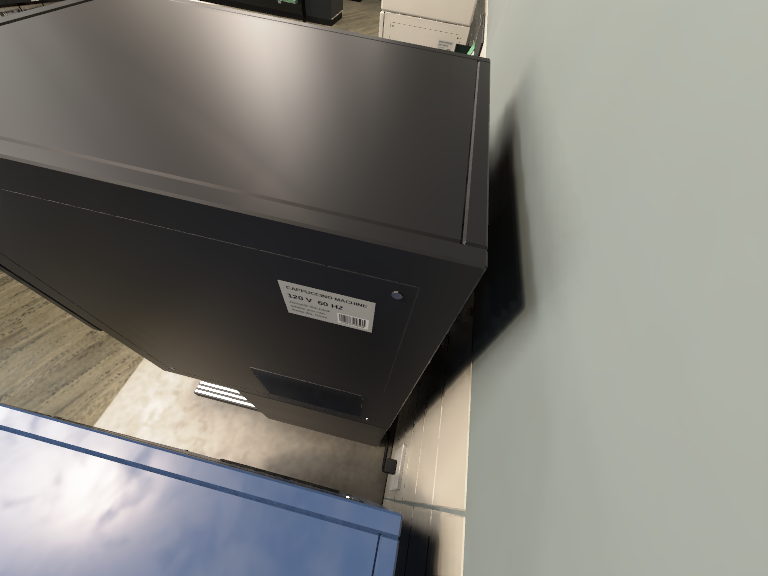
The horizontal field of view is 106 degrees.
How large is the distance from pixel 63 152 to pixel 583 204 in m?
0.292

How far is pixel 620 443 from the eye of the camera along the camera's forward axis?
3.75 inches

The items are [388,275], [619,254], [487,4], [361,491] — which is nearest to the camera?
[619,254]

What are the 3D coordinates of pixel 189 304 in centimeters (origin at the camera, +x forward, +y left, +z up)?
(27.1, 18.1, -1.5)

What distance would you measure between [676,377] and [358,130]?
8.58 inches

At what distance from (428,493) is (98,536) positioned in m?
0.269

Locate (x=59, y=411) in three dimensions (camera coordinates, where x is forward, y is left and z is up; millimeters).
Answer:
(1488, 1656, -630)

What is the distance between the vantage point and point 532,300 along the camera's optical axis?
0.180 metres

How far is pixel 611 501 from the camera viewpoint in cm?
9.4

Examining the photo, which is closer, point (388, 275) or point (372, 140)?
point (388, 275)

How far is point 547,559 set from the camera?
11.6cm

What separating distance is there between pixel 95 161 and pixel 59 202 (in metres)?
0.049

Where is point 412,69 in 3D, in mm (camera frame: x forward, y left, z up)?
(292, -29, 219)

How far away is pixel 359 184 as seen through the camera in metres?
0.178

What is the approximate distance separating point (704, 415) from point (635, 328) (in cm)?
3.3

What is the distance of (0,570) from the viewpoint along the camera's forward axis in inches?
7.12

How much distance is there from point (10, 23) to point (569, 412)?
0.527 m

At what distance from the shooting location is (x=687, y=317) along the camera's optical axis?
83 mm

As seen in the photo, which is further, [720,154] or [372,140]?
[372,140]

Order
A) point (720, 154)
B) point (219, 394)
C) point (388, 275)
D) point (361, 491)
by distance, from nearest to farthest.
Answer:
point (720, 154) < point (388, 275) < point (361, 491) < point (219, 394)

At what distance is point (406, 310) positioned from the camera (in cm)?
19.8

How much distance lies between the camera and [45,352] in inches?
64.75

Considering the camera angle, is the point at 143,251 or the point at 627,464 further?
the point at 143,251
